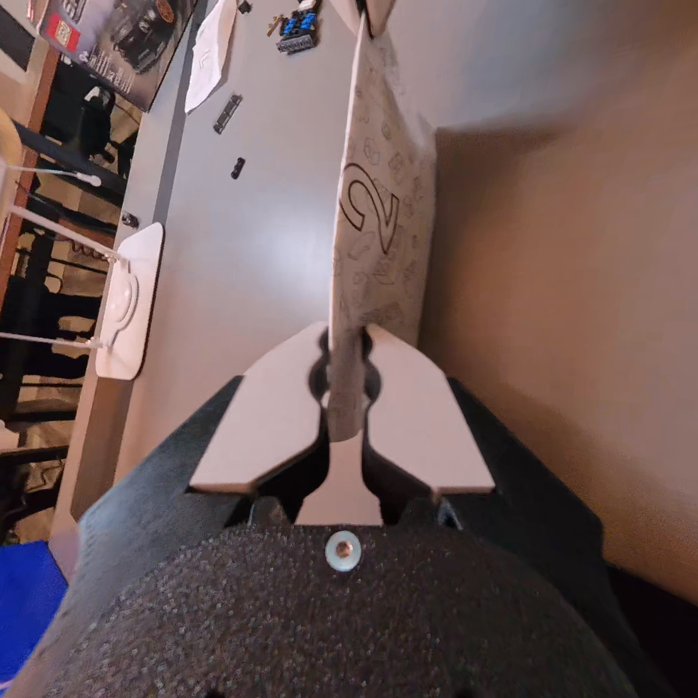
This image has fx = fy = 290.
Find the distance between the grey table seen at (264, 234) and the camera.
28.4cm
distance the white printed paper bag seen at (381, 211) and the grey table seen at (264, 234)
18.5cm
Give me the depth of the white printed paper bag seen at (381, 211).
13.4cm
